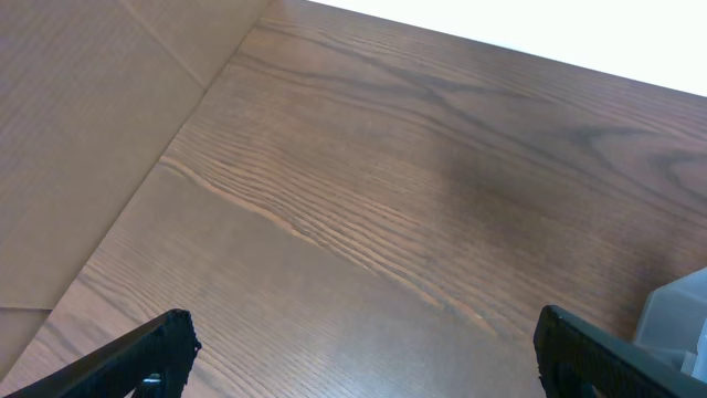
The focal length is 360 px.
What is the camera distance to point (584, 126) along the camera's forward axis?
42.7 cm

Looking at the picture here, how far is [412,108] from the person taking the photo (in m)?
0.483

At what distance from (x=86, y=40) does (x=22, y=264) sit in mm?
279

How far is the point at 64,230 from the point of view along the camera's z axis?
1.501ft

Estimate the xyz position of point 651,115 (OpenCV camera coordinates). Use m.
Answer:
(0.346, -0.099, 0.416)

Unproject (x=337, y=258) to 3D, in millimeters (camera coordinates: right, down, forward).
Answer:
(-23, 70, 429)

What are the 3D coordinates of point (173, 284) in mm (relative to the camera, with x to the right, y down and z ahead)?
(-235, 109, 459)

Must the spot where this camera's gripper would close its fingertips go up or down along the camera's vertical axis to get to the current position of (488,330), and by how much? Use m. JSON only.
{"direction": "down", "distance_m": 0.101}

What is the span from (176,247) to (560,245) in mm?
472

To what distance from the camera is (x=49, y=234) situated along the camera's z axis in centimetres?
44.3

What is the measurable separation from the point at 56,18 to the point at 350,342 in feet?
1.513

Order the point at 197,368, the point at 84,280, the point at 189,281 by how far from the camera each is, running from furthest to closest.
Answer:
the point at 84,280 → the point at 189,281 → the point at 197,368

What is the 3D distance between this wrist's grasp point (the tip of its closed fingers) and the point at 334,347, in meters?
0.327

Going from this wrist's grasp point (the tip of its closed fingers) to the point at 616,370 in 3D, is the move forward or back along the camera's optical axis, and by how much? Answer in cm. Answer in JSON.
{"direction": "back", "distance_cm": 3.2}

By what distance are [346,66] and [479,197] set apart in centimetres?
27.4

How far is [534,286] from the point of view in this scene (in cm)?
37.7

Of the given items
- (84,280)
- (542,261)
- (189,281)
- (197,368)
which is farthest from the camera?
(84,280)

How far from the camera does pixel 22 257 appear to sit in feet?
1.401

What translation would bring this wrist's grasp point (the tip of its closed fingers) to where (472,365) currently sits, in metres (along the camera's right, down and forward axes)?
(0.118, 0.134, 0.267)

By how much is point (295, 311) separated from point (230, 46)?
429 millimetres

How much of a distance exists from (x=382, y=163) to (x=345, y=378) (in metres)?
0.256

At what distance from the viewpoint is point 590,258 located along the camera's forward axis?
0.376m

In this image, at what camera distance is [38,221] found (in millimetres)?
426

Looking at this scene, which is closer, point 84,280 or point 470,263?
point 470,263

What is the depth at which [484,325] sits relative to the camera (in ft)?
1.223

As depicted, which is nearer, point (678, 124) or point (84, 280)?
point (678, 124)
